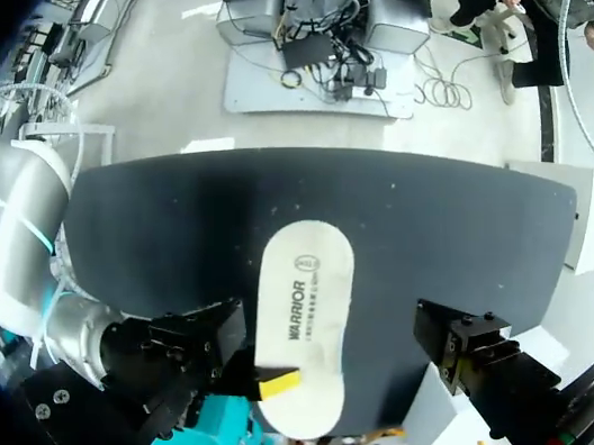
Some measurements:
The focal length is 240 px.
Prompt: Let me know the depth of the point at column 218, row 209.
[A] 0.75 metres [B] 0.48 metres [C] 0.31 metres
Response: [C]

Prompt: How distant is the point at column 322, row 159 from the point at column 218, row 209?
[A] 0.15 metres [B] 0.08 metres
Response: [A]

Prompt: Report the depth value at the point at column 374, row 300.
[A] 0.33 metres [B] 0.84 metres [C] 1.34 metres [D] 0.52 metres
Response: [A]

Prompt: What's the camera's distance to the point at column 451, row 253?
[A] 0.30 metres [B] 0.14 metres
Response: [A]

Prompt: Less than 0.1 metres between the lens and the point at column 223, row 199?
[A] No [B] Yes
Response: [A]

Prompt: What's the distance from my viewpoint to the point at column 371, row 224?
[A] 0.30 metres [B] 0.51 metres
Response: [A]

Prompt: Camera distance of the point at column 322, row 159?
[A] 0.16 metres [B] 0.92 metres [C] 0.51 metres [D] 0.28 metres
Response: [D]

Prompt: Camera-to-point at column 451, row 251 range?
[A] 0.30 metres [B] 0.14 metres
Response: [A]

